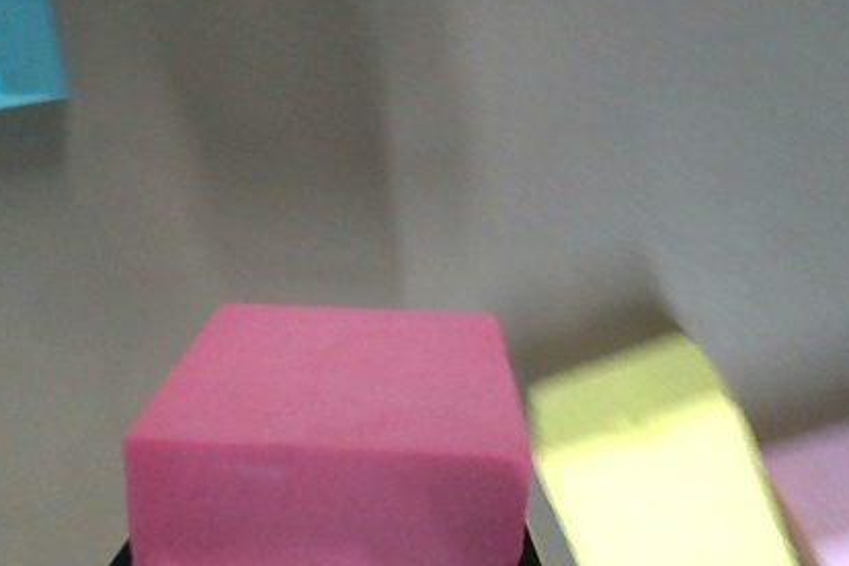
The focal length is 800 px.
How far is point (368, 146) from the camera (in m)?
0.280
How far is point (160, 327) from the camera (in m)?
0.303
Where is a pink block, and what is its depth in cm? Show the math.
Location: (327, 458)
Edge pixels: (130, 517), (523, 517)
Apparent size = 523 - 130 = 393 px
True size ≈ 5.8 cm
Depth = focal length · true size / apparent size = 800 · 5.8 / 393 = 11.8 cm
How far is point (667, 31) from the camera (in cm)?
26.0
